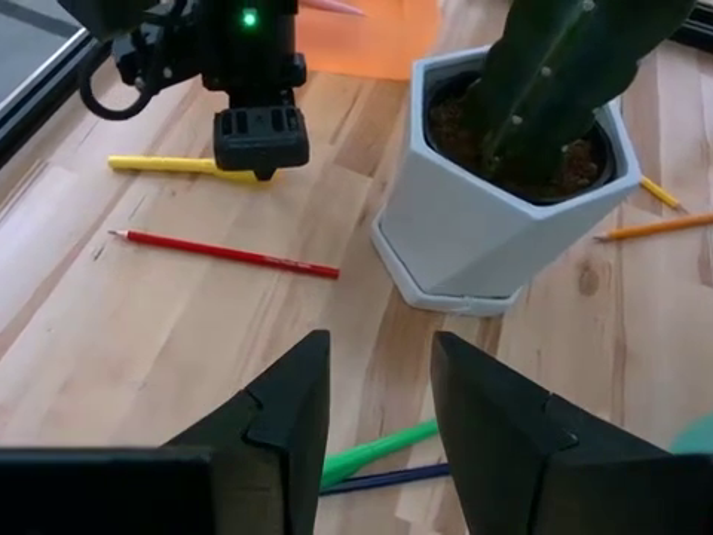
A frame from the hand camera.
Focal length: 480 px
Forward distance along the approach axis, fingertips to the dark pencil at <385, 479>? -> 13.8cm.
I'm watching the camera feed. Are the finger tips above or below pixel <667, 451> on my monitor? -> Above.
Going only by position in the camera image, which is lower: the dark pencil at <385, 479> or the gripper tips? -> The dark pencil at <385, 479>.
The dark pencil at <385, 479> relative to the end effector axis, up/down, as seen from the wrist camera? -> 16.6cm down.
